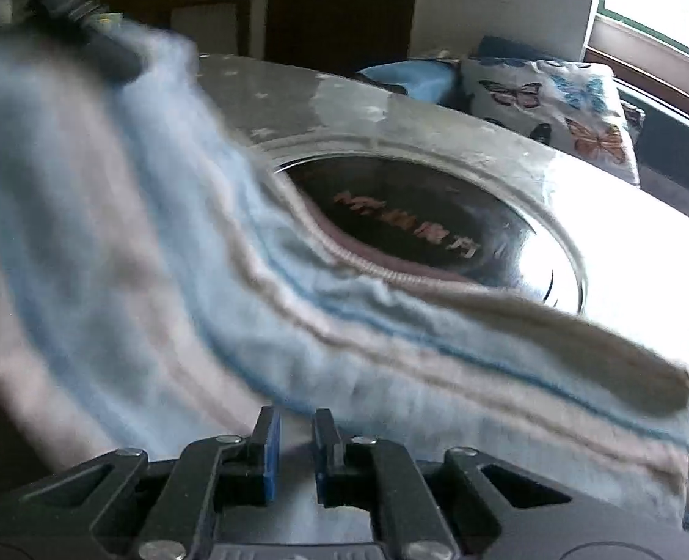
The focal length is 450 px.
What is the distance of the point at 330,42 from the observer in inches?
86.98

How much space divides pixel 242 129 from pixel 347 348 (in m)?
0.30

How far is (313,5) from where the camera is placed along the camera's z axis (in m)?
2.17

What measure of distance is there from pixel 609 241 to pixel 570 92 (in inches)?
49.67

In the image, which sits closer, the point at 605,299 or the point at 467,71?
the point at 605,299

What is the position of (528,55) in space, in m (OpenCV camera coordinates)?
(0.770, -0.917, 1.588)

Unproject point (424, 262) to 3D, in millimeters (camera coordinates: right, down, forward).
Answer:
(48, -11, 273)

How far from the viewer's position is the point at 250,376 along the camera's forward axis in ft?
0.59

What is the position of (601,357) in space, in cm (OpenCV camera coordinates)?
(12.9, 3.6, 19.8)

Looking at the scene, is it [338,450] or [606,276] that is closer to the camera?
[338,450]

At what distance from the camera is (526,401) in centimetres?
18.2

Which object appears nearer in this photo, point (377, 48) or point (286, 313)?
point (286, 313)

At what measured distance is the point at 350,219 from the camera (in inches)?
11.91

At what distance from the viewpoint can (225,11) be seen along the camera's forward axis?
2229 millimetres

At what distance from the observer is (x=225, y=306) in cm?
20.7

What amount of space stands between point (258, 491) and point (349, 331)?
0.409 feet

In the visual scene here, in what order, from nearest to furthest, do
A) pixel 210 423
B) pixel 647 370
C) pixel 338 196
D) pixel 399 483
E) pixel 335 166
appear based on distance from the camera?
1. pixel 399 483
2. pixel 210 423
3. pixel 647 370
4. pixel 338 196
5. pixel 335 166

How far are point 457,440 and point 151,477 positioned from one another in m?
0.12

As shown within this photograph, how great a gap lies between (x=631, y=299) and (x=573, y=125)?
124.7cm

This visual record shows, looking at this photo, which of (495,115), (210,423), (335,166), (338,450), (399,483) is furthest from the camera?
(495,115)

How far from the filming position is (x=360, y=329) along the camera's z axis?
21.2 cm

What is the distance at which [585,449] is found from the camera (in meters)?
0.16

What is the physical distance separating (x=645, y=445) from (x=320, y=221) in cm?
23.3
